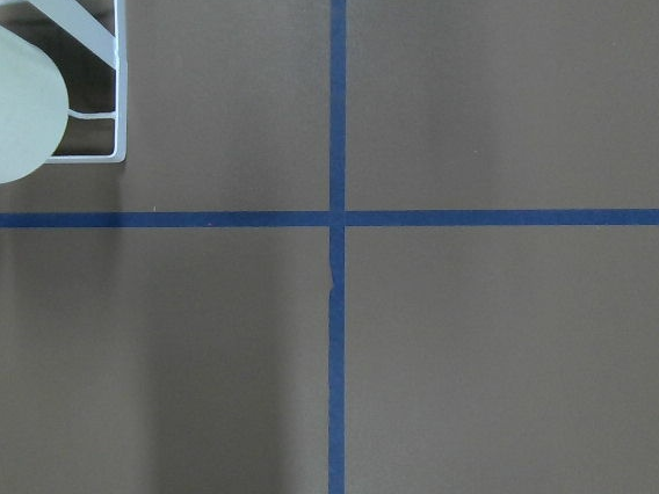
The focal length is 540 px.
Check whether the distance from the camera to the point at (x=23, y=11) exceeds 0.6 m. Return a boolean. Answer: false
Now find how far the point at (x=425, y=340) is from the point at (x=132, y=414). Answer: 0.192 m
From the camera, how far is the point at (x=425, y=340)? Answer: 0.335 m
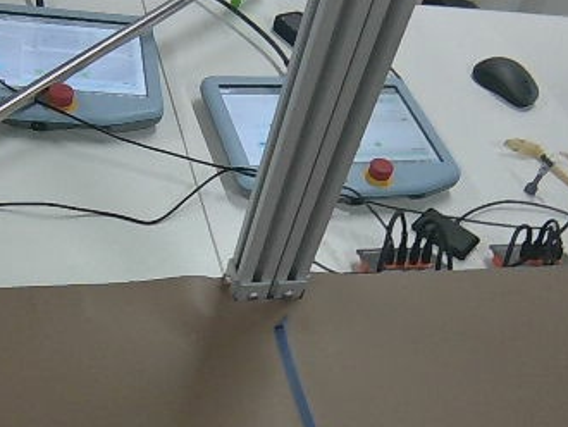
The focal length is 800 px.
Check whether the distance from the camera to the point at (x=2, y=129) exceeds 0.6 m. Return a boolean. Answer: true
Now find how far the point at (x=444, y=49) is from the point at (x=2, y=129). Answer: 0.728 m
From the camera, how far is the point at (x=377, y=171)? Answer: 0.964 m
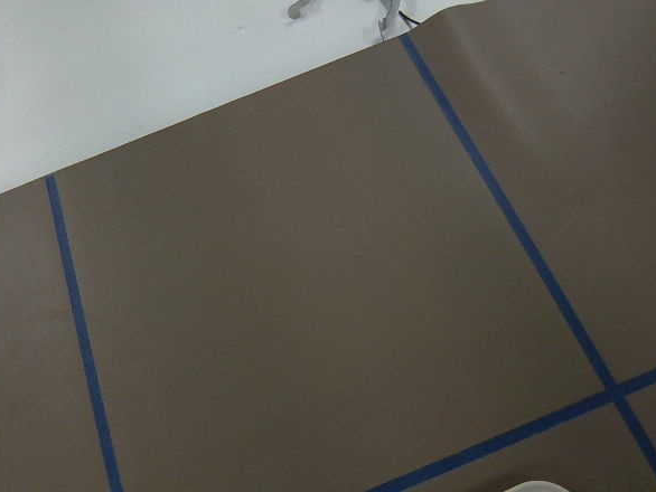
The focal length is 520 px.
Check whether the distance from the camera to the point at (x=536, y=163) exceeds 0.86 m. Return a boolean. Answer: false
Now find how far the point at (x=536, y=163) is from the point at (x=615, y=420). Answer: 0.229 m
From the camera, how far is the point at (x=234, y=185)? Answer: 0.513 m
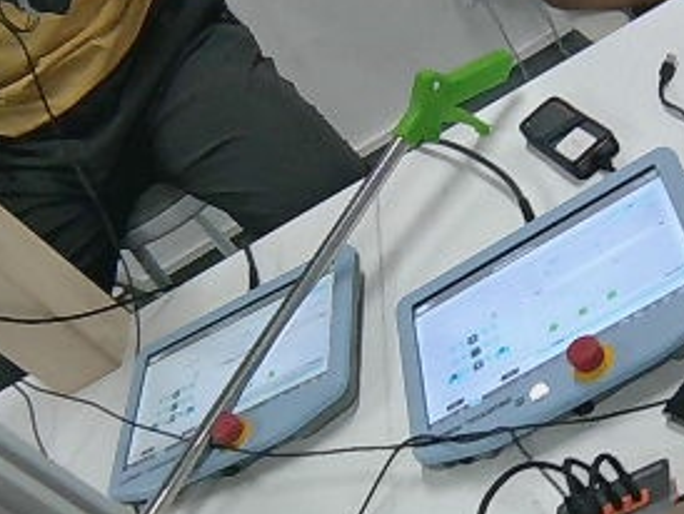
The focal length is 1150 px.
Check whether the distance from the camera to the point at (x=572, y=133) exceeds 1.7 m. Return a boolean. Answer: false
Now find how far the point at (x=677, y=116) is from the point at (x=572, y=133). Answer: 0.105 m
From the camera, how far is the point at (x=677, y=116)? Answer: 1.063 m
